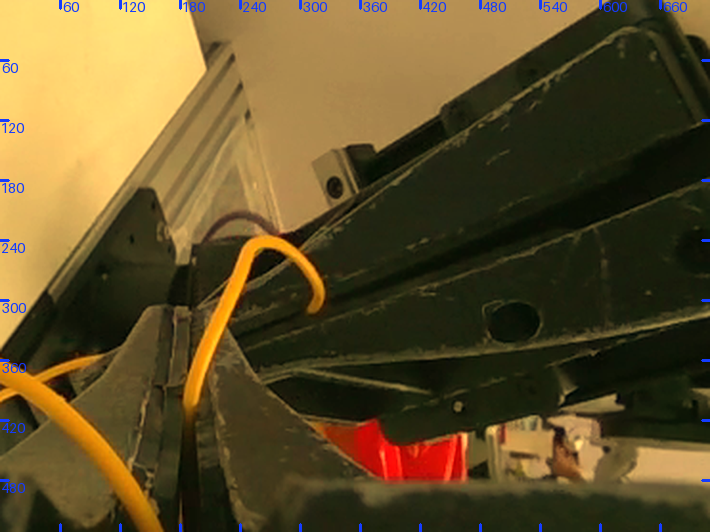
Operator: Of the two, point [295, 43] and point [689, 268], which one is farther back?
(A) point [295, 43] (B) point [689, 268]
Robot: (A)
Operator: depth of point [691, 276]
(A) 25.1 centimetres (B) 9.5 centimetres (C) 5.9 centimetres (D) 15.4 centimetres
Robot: (D)
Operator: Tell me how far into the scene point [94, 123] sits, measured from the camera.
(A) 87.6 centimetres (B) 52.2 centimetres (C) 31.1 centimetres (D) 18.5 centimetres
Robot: (B)
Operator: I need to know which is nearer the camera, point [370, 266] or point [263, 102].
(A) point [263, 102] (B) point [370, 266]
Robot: (B)
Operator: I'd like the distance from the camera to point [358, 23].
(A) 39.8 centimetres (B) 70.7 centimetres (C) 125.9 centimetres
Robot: (B)
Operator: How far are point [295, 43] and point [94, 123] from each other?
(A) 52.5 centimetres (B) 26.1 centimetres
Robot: (B)
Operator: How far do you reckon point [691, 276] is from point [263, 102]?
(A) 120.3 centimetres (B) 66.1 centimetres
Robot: (B)
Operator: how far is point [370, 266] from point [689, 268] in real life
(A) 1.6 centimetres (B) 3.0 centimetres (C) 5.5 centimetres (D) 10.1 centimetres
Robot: (C)
